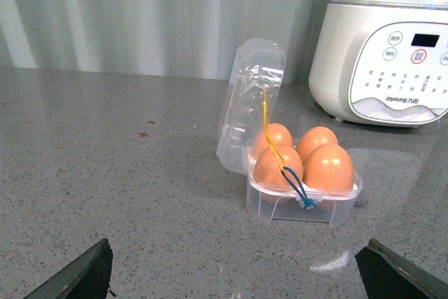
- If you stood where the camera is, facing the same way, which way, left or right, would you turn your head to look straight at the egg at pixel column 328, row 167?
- Right.
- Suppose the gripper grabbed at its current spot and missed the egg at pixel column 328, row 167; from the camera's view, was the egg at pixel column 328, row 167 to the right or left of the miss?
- Right.
